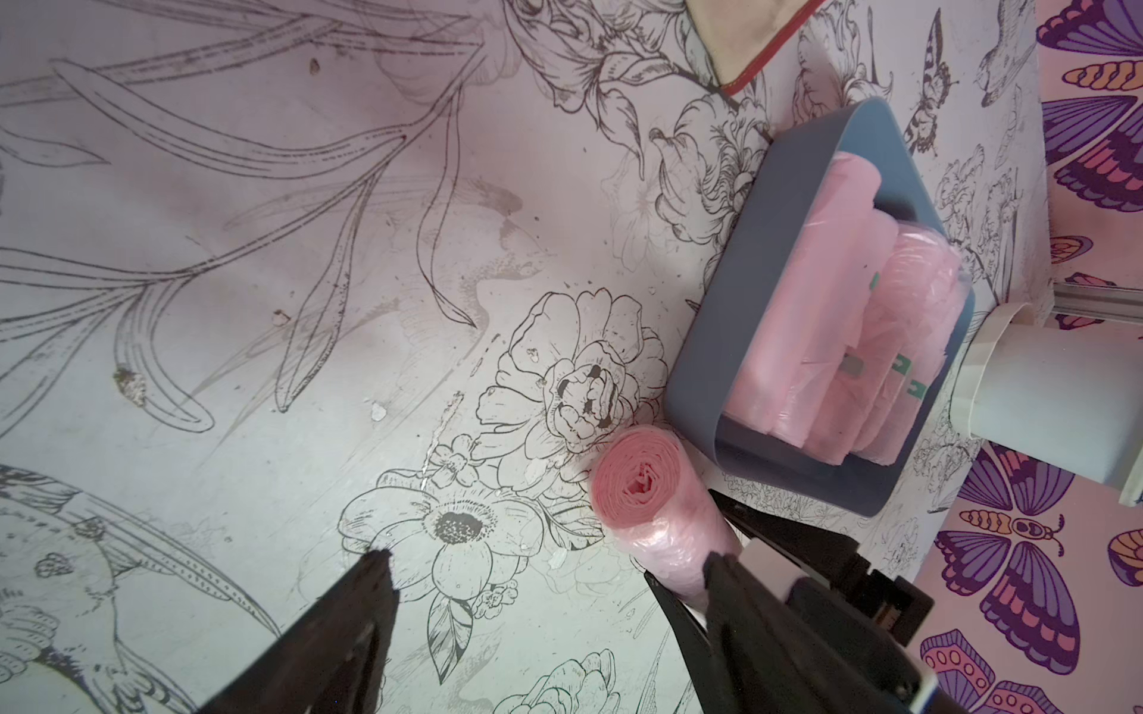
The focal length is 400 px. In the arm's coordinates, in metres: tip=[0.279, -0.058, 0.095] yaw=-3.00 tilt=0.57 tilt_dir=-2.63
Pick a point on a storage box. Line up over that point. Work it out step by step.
Storage box: at (740, 276)
Where the gripper would land: (449, 428)
Offset right in the image ≈ 0.148 m
Offset up in the image ≈ 0.053 m
Image right, in the arm's axes = (cos(yaw), sin(yaw)) = (cos(-3.00), sin(-3.00)) = (-0.990, -0.141)
Image up, in the arm's axes = (-sin(yaw), cos(yaw)) = (0.141, -0.990)
Move = offset right × image right + offset up × image up = 0.148 × (-0.990, -0.141) + 0.053 × (0.141, -0.990) = (-0.139, -0.073) m
Goal = tip + move = (0.279, -0.058) + (-0.139, -0.073) = (0.140, -0.131) m
Length of the move = √((-0.139)² + (-0.073)²) = 0.157 m
Lined up to begin with (within 0.02 m)? 0.157 ≥ 0.02, so no
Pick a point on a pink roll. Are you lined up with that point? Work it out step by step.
Pink roll: at (652, 501)
Where the gripper would land: (449, 428)
Offset right in the image ≈ 0.077 m
Offset up in the image ≈ -0.036 m
Image right, in the arm's axes = (cos(yaw), sin(yaw)) = (cos(-3.00), sin(-3.00)) = (-0.990, -0.141)
Image up, in the arm's axes = (-sin(yaw), cos(yaw)) = (0.141, -0.990)
Move = offset right × image right + offset up × image up = 0.077 × (-0.990, -0.141) + (-0.036) × (0.141, -0.990) = (-0.081, 0.025) m
Goal = tip + move = (0.279, -0.058) + (-0.081, 0.025) = (0.198, -0.033) m
Length of the move = √((-0.081)² + 0.025²) = 0.085 m
Lined up (within 0.02 m)? 0.085 ≥ 0.02, so no
